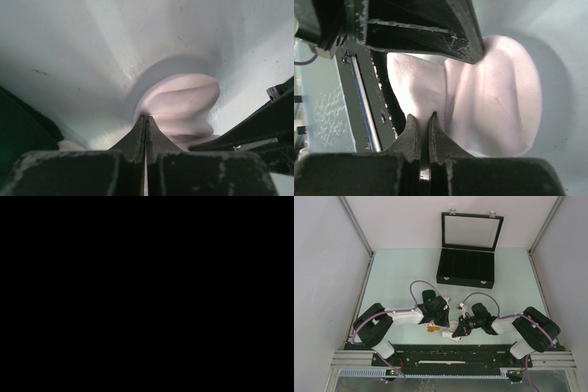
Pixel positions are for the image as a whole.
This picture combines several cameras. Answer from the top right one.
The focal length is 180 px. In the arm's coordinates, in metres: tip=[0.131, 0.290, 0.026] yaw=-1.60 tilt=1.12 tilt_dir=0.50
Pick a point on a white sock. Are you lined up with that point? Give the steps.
White sock: at (490, 89)
Where the gripper would land, going straight down: (425, 118)
Gap right in the picture: about 0.052 m
Gap up in the picture: about 0.023 m
Picture right, in the arm's axes = (cos(yaw), sin(yaw)) = (cos(-1.60), sin(-1.60)) = (-0.029, -1.000)
Picture up, in the arm's axes = (-sin(yaw), cos(yaw)) = (1.000, -0.029)
Move = gap right * picture right + gap up * picture up = 0.052 * (-0.029, -1.000) + 0.023 * (1.000, -0.029) = (0.021, -0.053) m
Goal = tip + move = (0.131, 0.290) + (0.021, -0.053) = (0.152, 0.237) m
Length of the move = sqrt(0.021^2 + (-0.053)^2) = 0.057 m
Lined up (within 0.02 m)? 0.057 >= 0.02, so no
